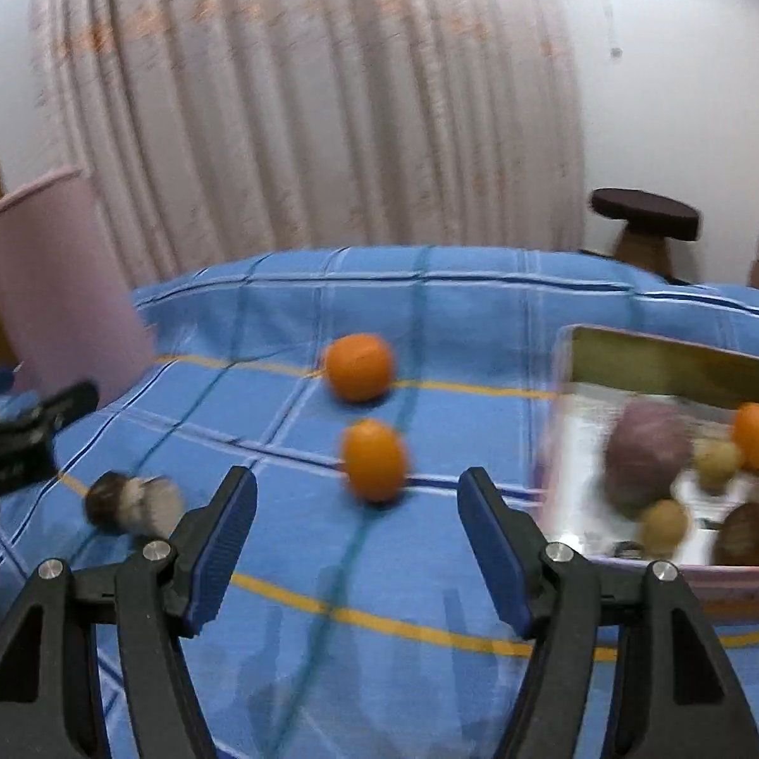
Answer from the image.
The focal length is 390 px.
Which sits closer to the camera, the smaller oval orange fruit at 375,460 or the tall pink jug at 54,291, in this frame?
The smaller oval orange fruit is closer.
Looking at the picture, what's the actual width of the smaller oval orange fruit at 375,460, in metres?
About 0.032 metres, judging by the image.
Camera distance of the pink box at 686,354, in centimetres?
It's roughly 16.8 centimetres from the lens.
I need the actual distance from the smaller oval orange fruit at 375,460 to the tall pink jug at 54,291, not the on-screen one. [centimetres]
It's about 29.2 centimetres.
